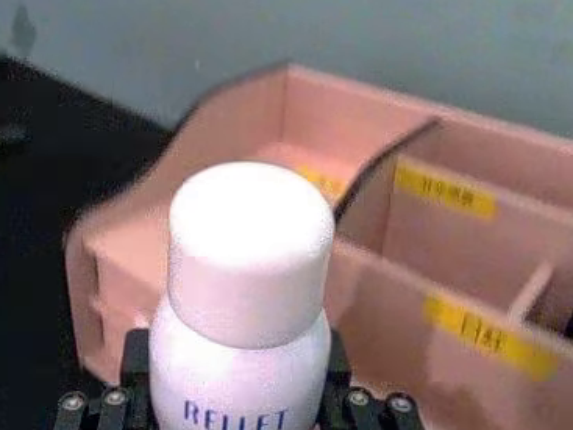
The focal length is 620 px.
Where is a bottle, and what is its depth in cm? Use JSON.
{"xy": [241, 327], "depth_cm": 11.8}
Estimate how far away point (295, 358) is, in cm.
12.4
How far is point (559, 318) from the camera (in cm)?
27.7
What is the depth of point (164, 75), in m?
0.642
